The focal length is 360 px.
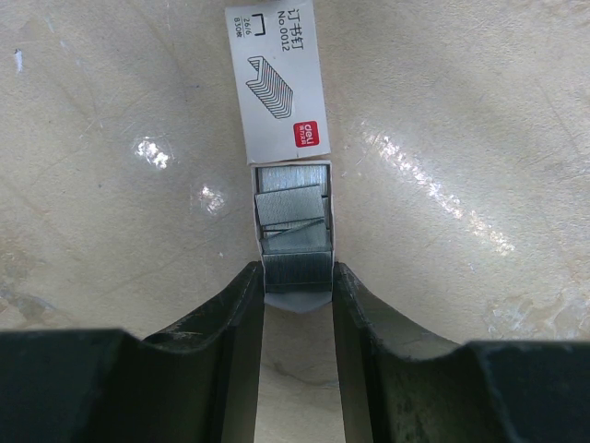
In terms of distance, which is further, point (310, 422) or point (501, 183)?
point (310, 422)

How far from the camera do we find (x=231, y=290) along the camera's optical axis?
11.0 cm

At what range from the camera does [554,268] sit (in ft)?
0.484

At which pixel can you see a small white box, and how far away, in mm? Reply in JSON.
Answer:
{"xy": [277, 77], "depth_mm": 126}

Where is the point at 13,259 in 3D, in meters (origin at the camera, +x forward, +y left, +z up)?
(0.159, 0.128, -0.014)

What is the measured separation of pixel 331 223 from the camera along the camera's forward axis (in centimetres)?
14.1

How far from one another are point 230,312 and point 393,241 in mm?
81

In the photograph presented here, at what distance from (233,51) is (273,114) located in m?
0.028

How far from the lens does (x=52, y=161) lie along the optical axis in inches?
5.93

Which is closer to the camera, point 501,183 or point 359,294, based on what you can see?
point 359,294

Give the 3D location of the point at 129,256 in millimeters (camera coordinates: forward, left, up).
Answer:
(156, 75, -12)

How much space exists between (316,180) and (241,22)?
0.061 metres

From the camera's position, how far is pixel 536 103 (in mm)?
138

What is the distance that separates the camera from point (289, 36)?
123 millimetres

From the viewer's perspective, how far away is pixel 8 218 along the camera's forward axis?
15.6 centimetres

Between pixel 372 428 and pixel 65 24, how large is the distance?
0.176 metres

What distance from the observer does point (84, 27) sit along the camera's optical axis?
0.142 metres

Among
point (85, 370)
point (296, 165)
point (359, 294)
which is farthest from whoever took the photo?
point (296, 165)
